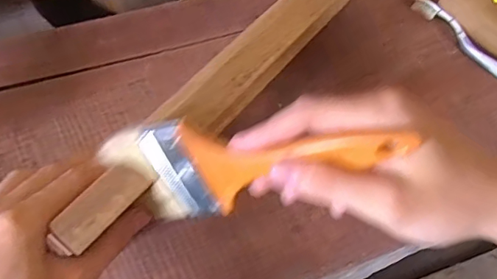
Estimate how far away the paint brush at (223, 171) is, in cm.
27.7
